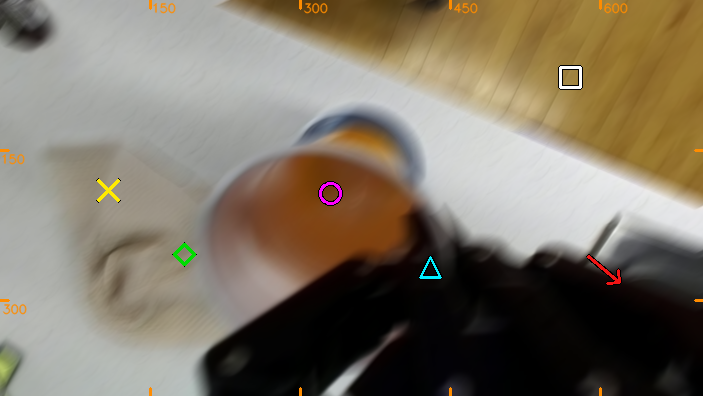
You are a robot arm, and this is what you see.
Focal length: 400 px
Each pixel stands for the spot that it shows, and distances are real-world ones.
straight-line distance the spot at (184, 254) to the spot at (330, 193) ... 21.7 cm
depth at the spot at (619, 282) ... 10.9 cm
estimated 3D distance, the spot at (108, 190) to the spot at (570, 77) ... 116.9 cm
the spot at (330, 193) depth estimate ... 22.2 cm
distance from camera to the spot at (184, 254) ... 37.4 cm
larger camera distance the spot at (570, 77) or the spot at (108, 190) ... the spot at (570, 77)
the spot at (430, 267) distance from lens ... 12.0 cm
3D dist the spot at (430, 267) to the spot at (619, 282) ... 5.0 cm
